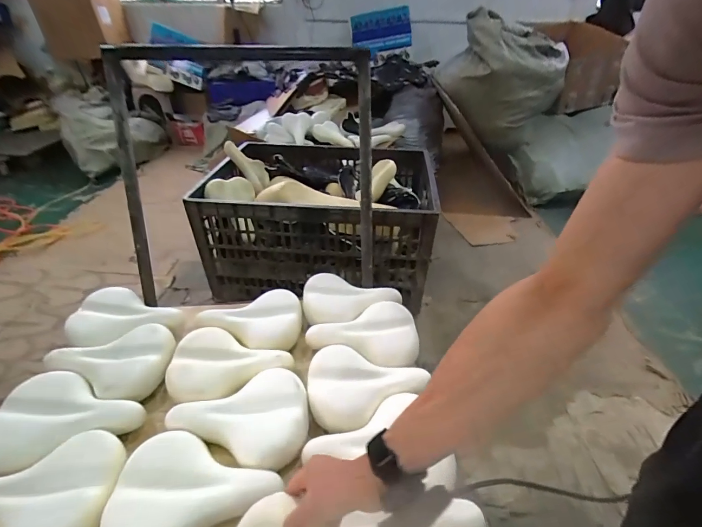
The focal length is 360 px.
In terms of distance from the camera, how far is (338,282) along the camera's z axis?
100.2cm

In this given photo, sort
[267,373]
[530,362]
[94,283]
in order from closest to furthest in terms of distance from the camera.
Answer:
[530,362], [267,373], [94,283]

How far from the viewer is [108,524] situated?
523mm

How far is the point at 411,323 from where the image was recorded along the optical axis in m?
0.858

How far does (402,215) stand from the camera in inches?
45.25

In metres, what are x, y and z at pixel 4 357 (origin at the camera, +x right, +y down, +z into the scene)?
(-1.197, 0.322, 1.242)

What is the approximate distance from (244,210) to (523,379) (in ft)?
3.454

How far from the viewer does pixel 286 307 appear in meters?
0.905

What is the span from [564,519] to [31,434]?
43.49 inches

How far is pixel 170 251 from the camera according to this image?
2011mm

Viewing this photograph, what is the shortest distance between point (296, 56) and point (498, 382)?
950 millimetres

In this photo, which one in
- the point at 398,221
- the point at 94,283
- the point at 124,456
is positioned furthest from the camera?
the point at 94,283

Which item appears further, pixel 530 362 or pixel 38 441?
pixel 38 441

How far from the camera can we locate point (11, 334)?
133.7cm

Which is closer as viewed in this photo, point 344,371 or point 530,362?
point 530,362

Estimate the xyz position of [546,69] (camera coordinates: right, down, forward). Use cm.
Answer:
(117.9, -116.6, 217.0)

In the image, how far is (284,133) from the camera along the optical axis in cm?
210.3

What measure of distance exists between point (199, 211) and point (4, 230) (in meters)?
1.617

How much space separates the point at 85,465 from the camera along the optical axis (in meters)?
0.585

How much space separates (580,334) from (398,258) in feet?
3.141

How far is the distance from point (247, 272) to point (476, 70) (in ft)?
6.050

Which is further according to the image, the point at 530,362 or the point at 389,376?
the point at 389,376

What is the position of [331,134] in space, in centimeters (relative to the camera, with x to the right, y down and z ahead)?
(-11.3, -73.6, 206.0)
